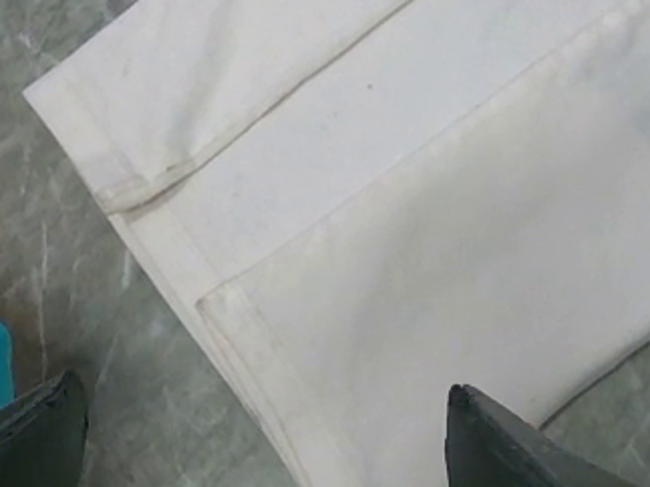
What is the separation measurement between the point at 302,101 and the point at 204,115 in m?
0.045

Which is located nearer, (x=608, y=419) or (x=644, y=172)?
(x=608, y=419)

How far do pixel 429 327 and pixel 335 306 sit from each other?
3.9cm

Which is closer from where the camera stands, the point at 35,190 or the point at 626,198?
the point at 626,198

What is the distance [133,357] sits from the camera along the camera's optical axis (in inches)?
13.28

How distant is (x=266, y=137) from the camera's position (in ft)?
1.161

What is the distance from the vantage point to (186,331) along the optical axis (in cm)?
33.5

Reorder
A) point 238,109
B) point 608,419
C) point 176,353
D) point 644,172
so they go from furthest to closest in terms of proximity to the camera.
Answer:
1. point 238,109
2. point 176,353
3. point 644,172
4. point 608,419

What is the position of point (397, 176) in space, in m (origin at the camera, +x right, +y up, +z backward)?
(0.030, 0.027, -0.330)

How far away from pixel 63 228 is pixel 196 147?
0.246 feet

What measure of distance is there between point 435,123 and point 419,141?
0.010 metres

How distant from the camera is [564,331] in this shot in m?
0.293

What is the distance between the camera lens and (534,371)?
291 millimetres

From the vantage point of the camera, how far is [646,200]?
0.986 ft

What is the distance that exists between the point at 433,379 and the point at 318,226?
8.0 centimetres

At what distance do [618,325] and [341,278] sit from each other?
0.107 metres

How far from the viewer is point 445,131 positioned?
0.331 meters

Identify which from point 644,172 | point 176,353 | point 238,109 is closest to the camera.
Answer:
point 644,172

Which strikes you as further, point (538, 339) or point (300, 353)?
point (300, 353)

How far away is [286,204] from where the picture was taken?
0.340 m

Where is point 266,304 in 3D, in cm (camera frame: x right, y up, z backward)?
(-2.4, -2.6, -32.3)

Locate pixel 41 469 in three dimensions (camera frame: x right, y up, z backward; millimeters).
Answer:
(-45, -36, -121)

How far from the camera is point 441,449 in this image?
11.44 inches
